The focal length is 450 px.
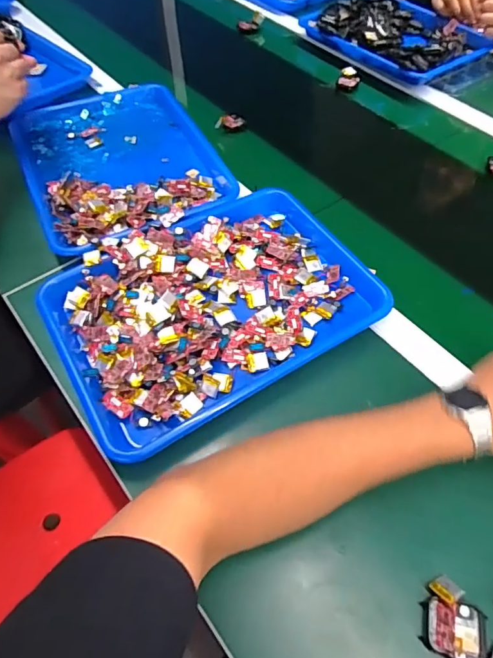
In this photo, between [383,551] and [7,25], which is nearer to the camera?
[383,551]

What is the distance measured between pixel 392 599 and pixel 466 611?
0.178 ft

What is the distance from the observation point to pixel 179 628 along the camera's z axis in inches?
9.87

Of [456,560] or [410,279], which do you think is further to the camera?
[410,279]

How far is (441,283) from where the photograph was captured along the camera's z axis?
52.4cm

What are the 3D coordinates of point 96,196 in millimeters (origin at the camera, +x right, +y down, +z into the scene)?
(-191, -174, 602)

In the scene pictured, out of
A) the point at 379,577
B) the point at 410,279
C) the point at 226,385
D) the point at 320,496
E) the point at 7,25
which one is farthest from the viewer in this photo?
the point at 7,25

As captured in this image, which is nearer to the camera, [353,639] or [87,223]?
[353,639]

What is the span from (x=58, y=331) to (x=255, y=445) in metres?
0.270

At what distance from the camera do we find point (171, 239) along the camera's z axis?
53.4 centimetres

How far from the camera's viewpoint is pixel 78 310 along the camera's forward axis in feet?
1.684

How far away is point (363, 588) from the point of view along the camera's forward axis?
13.88 inches

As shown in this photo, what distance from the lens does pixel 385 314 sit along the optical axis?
477 millimetres

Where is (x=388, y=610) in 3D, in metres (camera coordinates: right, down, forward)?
(0.113, 0.220, 0.343)

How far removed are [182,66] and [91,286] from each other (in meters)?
1.102

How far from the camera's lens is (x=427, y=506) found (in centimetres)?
37.6

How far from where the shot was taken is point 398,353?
0.475 metres

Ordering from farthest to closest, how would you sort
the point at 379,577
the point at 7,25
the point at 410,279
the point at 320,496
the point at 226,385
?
the point at 7,25, the point at 410,279, the point at 226,385, the point at 379,577, the point at 320,496

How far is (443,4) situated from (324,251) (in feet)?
2.147

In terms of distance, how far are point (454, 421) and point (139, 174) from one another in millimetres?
524

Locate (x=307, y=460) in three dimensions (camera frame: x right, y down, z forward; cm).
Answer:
(4.6, 9.5, 32.3)

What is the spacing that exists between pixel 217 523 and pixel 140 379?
194 millimetres

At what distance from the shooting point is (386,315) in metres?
0.486
